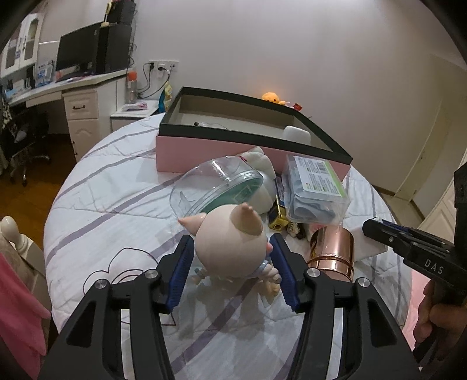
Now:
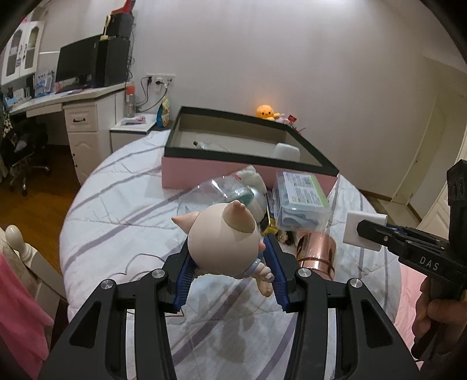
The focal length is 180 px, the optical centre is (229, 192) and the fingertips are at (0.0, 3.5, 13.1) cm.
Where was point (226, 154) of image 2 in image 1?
[230, 133]
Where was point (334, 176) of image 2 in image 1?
[348, 164]
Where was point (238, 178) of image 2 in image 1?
[244, 160]
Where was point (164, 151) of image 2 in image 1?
[159, 130]
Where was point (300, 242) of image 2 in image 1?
[313, 237]
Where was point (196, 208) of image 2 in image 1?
[194, 194]
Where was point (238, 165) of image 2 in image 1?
[244, 146]
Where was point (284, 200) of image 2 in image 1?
[296, 186]
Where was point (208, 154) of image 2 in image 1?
[209, 133]
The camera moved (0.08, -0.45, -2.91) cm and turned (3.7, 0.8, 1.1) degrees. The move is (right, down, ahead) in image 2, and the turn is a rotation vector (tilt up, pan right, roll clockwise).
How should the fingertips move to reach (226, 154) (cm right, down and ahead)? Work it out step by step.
Match in image 1: (230, 133)
Lens distortion: small
With the camera's turn undone = (230, 133) rotated by (-3.7, -0.8, -1.1) degrees = (226, 146)
Disparity in y = 146 - 154 = -8 px, too small to triangulate
Estimated depth ≈ 22.1 cm
Right of the camera = (x - centre x) * depth / focal length = (226 - 229) * 22.1 / 180 = -0.4 cm
Down from the camera = (y - centre y) * depth / focal length = (154 - 192) * 22.1 / 180 = -4.7 cm
Offset = (right, down, depth) - fingertips = (-0.4, -4.7, 22.1) - (0.0, 3.5, 13.1) = (-0.4, -8.2, 9.0) cm
Between the fingers? no
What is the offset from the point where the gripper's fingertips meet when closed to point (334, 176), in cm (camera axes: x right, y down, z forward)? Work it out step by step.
Match in image 1: (348, 164)
Lens distortion: too large to triangulate
Estimated depth ≈ 27.3 cm
Right of the camera ≈ 18.4 cm
Down from the camera ≈ -2.7 cm
Offset = (right, down, depth) - fingertips = (18.4, -2.7, 27.3) - (0.0, 3.5, 13.1) = (18.4, -6.2, 14.2) cm
Between the fingers? no
